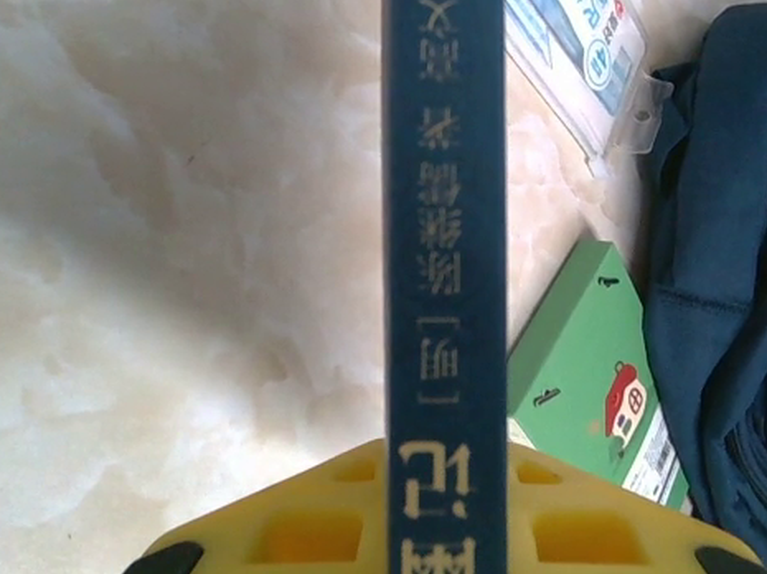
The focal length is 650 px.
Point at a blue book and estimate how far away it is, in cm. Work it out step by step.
Position in the image: (444, 10)
Edges: (385, 234), (505, 233)
Span in pixels = √((505 − 385)² + (234 − 233)²) = 120 px
Physical span ≈ 1.0 cm
Distance from the camera = focal length × physical span / span in pixels = 650 × 1.0 / 120 = 5.4 cm
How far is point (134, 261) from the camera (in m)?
0.165
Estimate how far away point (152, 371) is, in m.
0.168
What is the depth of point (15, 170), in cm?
14.8
